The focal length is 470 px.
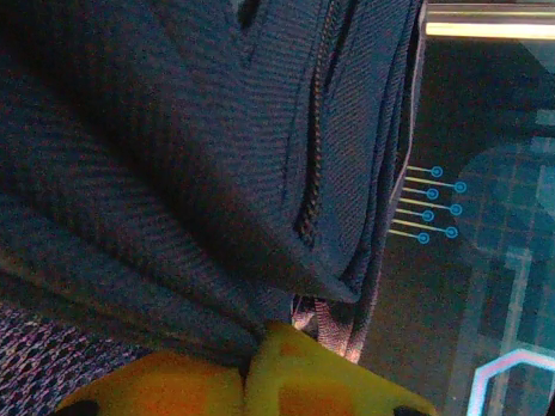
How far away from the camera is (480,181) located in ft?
2.523

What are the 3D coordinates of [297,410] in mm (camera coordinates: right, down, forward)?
(3, 30, 70)

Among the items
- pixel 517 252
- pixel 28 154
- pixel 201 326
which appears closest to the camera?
pixel 28 154

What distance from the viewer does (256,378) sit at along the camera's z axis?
0.071 metres

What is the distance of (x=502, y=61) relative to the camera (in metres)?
0.771

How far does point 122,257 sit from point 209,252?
0.018m

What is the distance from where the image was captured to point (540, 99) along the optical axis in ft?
2.458

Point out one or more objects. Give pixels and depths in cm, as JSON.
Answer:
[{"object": "backpack fabric", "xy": [213, 293], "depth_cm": 7.3}]

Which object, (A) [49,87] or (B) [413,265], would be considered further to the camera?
(B) [413,265]

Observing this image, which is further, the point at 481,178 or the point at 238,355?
the point at 481,178

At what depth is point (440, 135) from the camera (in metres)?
0.795

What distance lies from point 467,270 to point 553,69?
1.116 feet

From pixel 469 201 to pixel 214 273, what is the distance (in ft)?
2.512

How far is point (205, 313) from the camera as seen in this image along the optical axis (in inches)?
2.84

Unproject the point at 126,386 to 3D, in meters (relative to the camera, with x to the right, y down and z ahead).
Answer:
(-0.022, 0.026, 0.067)

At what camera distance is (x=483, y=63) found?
0.780 metres

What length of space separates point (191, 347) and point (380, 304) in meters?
0.767

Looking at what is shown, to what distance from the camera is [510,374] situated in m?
0.732
